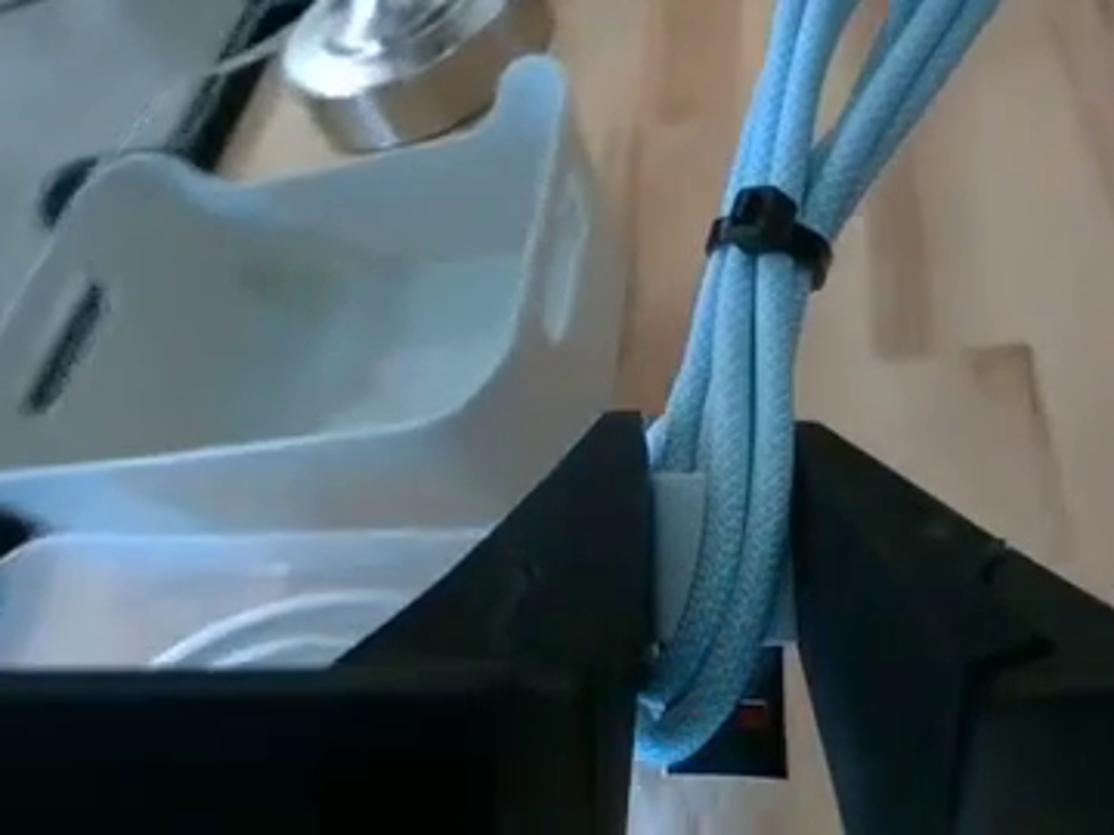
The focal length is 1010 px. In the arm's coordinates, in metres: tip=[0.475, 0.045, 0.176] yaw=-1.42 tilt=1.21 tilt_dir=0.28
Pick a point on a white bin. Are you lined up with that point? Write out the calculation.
White bin: pixel (301, 354)
Going straight down, the gripper lands at: (717, 462)
Offset right in the picture ≈ -0.192 m
Offset up in the picture ≈ 0.201 m
Picture right, in the arm's axes = (cos(yaw), sin(yaw)) = (cos(-1.42), sin(-1.42)) = (0.150, -0.989)
Picture up, in the arm's axes = (-sin(yaw), cos(yaw)) = (0.989, 0.150)
Move = offset right × picture right + offset up × picture up = -0.192 × (0.150, -0.989) + 0.201 × (0.989, 0.150) = (0.170, 0.220) m
Target = tip + move = (0.475, 0.045) + (0.170, 0.220) = (0.645, 0.265) m
Distance to move = √(0.170² + 0.220²) = 0.278 m
Lined up (within 0.02 m)? 0.278 ≥ 0.02, so no
